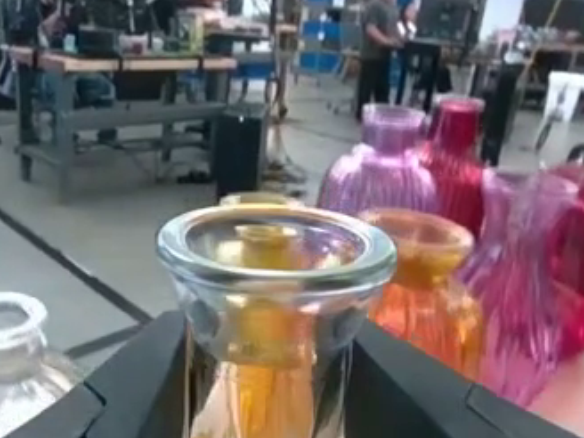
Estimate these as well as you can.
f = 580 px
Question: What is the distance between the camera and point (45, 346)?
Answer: Measured from the camera, point (45, 346) is 15.9 centimeters away.

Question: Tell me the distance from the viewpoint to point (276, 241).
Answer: The depth of point (276, 241) is 10.4 centimeters.

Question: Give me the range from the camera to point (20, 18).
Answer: Point (20, 18) has a depth from the camera of 330.0 centimeters.

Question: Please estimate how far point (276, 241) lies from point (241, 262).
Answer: A string stretched from point (276, 241) to point (241, 262) would measure 0.8 centimeters.

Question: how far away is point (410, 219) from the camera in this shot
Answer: The z-distance from the camera to point (410, 219) is 19.0 centimeters.

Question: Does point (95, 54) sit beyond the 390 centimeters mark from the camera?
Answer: No.

